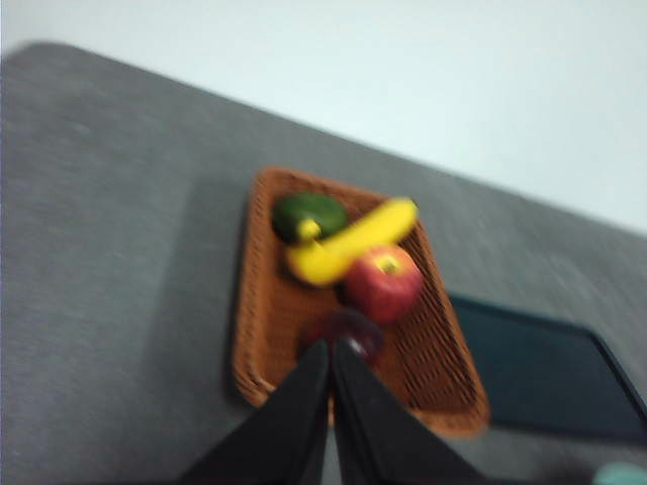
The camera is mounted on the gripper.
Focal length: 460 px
Is it the green fruit at (309, 213) or the spot at (340, 153) that's closer to the camera? Use a full sentence.
=> Between the spot at (340, 153) and the green fruit at (309, 213), the nearer to the camera turns out to be the green fruit at (309, 213).
Is it the spot at (60, 240) or the spot at (53, 75) that's closer to the camera? Use a full sentence.
=> Between the spot at (53, 75) and the spot at (60, 240), the nearer to the camera turns out to be the spot at (60, 240).
Is it the spot at (30, 45) or the spot at (393, 272) that's closer to the camera? Use a full sentence.
=> Between the spot at (393, 272) and the spot at (30, 45), the nearer to the camera turns out to be the spot at (393, 272).
